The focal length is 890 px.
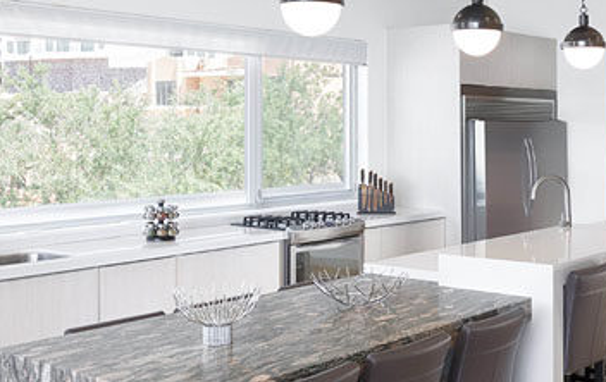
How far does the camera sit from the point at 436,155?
689cm

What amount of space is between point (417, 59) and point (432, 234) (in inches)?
55.1

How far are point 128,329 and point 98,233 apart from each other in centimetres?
222

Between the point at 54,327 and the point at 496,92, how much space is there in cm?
400

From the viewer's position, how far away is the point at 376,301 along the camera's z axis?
139 inches

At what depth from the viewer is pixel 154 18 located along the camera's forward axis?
5576mm

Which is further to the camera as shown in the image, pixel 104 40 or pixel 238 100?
pixel 238 100

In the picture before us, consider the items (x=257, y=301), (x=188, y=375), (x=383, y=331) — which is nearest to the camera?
(x=188, y=375)

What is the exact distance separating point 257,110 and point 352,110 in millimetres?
1006

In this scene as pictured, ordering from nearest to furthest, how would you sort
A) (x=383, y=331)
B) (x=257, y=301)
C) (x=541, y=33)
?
(x=383, y=331)
(x=257, y=301)
(x=541, y=33)

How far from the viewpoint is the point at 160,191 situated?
19.5ft

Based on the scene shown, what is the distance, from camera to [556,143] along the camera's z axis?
752 cm

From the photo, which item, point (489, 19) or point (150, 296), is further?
point (150, 296)

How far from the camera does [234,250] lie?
5302 millimetres

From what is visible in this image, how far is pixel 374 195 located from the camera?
691 cm

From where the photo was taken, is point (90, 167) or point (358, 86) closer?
point (90, 167)

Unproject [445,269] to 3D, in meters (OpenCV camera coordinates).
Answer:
(0.63, 0.35, 3.91)

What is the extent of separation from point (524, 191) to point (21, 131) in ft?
12.6

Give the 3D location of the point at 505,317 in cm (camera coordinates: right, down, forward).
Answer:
(75, 47, 325)

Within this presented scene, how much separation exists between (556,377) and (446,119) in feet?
11.4

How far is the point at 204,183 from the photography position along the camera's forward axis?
6195mm

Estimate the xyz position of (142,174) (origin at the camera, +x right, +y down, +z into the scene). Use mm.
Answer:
(-1002, -108, 5834)

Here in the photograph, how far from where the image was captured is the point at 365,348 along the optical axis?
2.80 metres
